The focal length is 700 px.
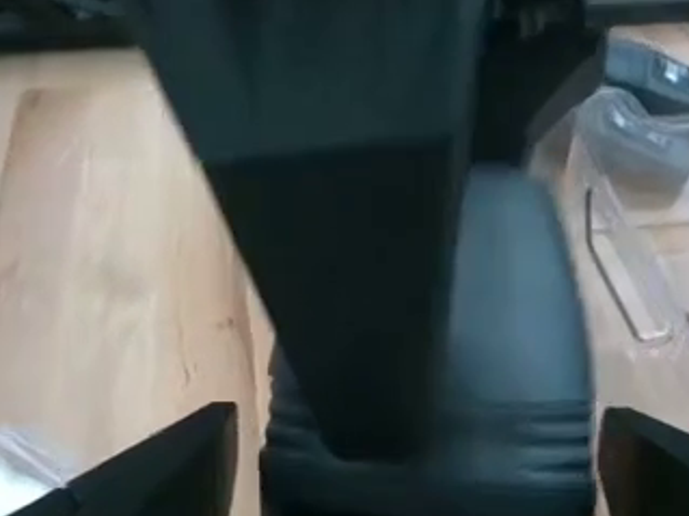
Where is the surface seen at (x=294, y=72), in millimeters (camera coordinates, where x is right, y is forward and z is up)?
(-5, 73, 19)

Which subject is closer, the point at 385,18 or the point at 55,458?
the point at 385,18

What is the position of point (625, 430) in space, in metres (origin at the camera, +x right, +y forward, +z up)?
(0.041, 0.099, -0.025)

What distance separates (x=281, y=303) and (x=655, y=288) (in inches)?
13.51

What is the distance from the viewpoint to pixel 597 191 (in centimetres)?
42.5

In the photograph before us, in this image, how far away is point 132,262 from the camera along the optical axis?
376 mm

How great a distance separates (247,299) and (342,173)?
0.29m

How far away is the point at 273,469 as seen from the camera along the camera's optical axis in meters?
0.09

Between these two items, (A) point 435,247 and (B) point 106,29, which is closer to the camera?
(A) point 435,247

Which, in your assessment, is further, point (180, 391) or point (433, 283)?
point (180, 391)

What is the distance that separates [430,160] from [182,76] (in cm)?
2.7

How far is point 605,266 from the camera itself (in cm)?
38.3

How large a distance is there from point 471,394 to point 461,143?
3.0 cm

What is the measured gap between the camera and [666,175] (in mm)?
421

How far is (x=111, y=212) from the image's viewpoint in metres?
0.40

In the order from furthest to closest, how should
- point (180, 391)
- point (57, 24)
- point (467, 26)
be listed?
point (57, 24) > point (180, 391) > point (467, 26)

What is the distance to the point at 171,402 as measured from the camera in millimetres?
317

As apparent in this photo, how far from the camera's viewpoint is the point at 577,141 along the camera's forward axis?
0.41m

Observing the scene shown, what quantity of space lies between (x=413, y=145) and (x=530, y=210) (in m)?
0.03

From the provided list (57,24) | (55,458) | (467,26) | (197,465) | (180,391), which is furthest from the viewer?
(57,24)

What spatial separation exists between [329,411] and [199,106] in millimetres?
36

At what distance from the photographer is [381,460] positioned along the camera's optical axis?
81 millimetres

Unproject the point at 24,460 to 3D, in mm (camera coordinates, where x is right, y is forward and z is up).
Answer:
(-133, 289, -85)
